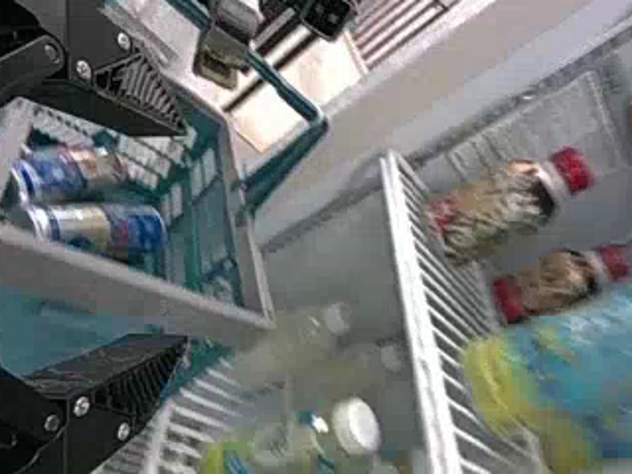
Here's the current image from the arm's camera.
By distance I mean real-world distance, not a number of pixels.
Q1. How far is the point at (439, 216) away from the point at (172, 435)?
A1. About 32.9cm

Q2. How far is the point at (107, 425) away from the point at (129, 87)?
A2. About 10.5cm

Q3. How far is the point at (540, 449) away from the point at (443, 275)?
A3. About 15.8cm

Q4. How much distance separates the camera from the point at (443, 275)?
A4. About 37.5cm

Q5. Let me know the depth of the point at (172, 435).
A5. About 42.3cm

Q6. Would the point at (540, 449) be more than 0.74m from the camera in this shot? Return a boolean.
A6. False

